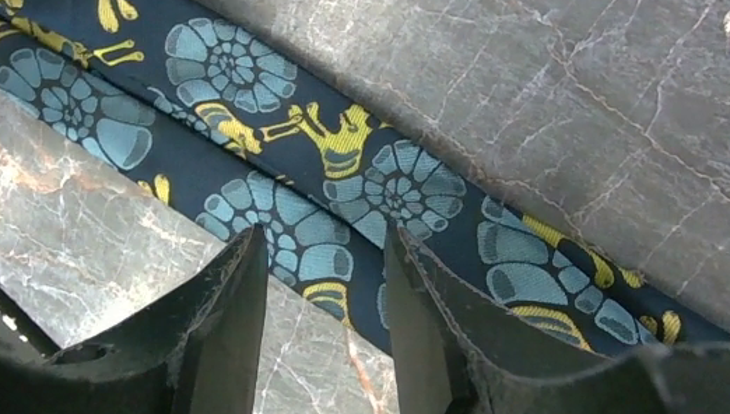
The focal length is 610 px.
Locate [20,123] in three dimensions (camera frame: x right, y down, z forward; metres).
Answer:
(-0.126, -0.030, 0.212)

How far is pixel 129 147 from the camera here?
0.637 feet

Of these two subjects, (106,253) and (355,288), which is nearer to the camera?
(355,288)

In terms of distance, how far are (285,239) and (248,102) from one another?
4.3 centimetres

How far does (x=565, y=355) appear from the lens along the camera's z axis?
0.076 m

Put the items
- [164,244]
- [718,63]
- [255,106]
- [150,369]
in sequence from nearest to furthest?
1. [150,369]
2. [718,63]
3. [255,106]
4. [164,244]

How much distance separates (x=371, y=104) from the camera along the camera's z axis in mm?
177

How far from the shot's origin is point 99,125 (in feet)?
0.641

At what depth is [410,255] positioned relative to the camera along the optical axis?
122 millimetres

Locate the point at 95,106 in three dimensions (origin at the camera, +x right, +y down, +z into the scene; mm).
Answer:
(-90, -33, 195)

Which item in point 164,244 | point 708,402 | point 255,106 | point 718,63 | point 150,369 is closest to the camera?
point 708,402

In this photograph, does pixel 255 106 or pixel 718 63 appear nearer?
pixel 718 63

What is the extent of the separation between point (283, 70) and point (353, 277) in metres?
0.065

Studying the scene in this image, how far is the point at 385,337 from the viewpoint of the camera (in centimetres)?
18.5

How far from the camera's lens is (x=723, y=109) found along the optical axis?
0.155m

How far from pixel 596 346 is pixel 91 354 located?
0.426 ft

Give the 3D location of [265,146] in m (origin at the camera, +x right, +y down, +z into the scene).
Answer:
(-0.030, -0.018, 0.178)

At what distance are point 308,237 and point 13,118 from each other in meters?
0.123

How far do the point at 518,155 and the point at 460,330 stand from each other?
0.093 meters

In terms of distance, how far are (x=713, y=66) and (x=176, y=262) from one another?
0.170 meters

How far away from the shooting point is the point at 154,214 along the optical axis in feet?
0.672

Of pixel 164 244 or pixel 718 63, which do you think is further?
pixel 164 244

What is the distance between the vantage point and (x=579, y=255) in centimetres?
16.7
